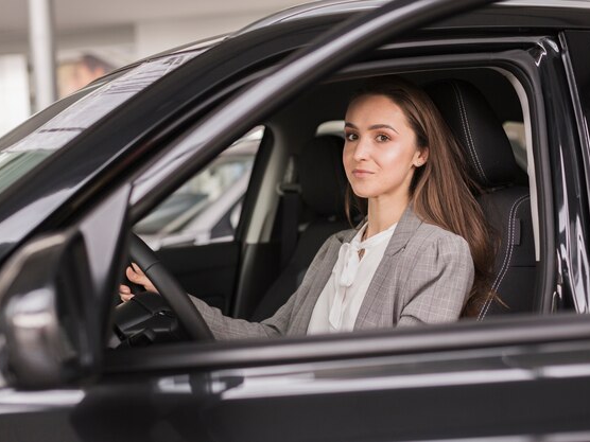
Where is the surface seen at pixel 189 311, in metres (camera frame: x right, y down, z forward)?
(-0.18, 0.15, 1.59)

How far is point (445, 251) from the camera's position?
6.76 feet

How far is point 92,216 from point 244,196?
238cm

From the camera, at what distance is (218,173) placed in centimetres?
672

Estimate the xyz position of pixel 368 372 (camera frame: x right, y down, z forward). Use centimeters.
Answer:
(10, 21, 131)

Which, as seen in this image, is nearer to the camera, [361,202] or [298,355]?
[298,355]

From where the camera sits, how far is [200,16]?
14.5 metres

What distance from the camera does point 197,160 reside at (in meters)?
1.34

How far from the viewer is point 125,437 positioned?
1272mm

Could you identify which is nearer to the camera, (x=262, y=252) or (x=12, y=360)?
(x=12, y=360)

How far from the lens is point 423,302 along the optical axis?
1989mm

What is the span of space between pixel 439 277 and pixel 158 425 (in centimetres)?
92

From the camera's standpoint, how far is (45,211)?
134 centimetres

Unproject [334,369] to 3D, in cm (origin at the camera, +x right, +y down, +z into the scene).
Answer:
(6, 21, 131)

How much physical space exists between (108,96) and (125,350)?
20.3 inches

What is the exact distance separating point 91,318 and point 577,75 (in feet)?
3.80

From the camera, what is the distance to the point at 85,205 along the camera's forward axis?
1.35 metres

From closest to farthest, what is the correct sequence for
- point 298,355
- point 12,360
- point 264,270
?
point 12,360
point 298,355
point 264,270

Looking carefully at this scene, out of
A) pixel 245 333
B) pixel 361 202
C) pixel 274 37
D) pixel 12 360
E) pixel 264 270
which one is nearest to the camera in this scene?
pixel 12 360

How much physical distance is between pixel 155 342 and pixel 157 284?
203 mm

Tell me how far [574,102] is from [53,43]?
8214mm

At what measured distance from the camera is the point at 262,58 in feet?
5.00

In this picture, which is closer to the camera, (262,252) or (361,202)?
(361,202)
